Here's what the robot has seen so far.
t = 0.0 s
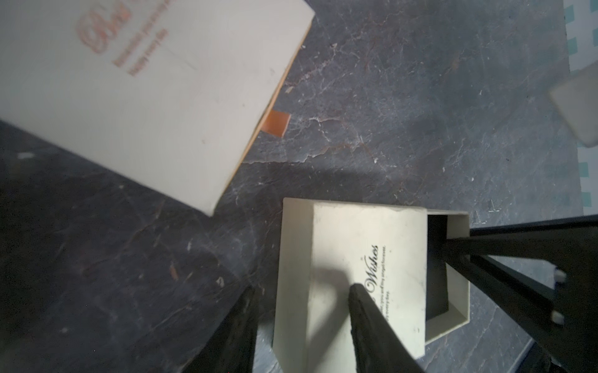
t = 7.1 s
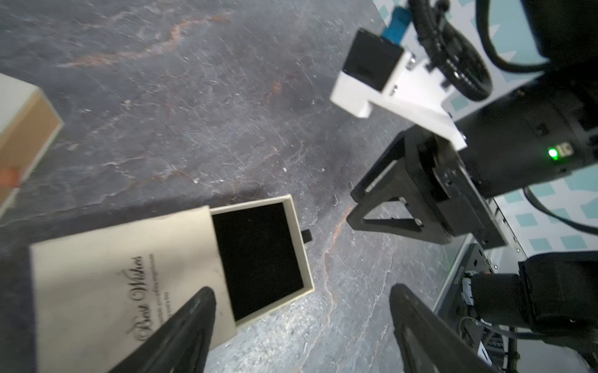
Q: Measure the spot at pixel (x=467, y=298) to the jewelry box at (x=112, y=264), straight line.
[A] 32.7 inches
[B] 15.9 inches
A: B
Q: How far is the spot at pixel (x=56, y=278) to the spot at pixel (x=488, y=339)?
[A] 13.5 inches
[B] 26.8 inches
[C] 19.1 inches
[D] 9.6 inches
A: C
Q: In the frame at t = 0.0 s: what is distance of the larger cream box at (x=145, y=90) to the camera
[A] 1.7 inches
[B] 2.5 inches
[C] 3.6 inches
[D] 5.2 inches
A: B
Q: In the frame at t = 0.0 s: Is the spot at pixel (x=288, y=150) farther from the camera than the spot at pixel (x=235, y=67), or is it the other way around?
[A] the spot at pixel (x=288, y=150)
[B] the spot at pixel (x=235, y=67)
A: A
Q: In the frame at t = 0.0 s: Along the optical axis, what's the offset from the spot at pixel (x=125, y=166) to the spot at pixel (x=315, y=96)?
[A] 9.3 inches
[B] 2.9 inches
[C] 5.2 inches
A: B
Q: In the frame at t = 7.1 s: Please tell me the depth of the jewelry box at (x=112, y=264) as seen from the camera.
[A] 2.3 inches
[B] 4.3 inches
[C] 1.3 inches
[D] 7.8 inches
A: B
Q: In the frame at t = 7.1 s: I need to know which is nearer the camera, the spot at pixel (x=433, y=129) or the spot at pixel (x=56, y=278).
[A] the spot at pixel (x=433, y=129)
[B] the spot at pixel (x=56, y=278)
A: B
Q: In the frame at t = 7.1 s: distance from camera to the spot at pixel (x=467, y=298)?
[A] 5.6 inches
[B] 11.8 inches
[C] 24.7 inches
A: B
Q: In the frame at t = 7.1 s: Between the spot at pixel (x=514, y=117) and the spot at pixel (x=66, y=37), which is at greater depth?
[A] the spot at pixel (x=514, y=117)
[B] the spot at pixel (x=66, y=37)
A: B
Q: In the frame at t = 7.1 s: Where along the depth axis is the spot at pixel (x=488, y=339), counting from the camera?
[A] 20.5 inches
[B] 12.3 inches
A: B
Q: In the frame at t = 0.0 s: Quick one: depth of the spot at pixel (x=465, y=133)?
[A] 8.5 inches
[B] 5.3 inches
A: A
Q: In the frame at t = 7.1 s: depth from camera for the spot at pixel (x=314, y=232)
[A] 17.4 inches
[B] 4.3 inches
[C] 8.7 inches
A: C
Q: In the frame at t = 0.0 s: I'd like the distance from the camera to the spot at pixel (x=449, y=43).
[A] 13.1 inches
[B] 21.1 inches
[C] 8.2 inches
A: C
